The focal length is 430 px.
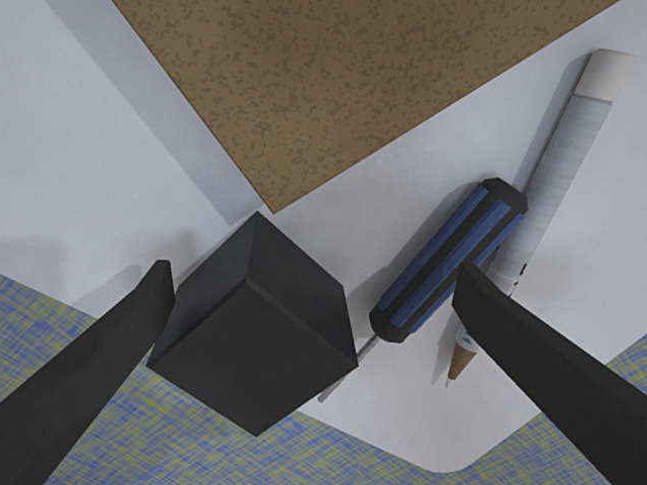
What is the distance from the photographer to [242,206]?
0.16 m

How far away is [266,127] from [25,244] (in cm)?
11.1

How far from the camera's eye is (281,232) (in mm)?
160

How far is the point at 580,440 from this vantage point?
102 millimetres

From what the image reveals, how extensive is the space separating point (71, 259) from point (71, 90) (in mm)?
66

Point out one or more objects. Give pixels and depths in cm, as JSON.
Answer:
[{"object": "marker", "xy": [553, 179], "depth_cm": 14.8}, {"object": "screwdriver", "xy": [442, 263], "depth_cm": 15.4}, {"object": "block", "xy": [256, 329], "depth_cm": 12.4}]

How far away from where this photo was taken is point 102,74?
0.430ft

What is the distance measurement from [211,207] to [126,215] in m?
0.03

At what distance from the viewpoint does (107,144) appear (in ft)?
0.46

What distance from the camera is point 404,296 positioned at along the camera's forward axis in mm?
162

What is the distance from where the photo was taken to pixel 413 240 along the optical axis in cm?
16.8

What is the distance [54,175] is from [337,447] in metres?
0.18

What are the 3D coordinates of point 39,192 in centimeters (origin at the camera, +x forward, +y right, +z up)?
(14.7, -10.3, 1.8)

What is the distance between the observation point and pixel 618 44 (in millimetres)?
140

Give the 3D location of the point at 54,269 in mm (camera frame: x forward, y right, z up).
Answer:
(163, -108, -11)
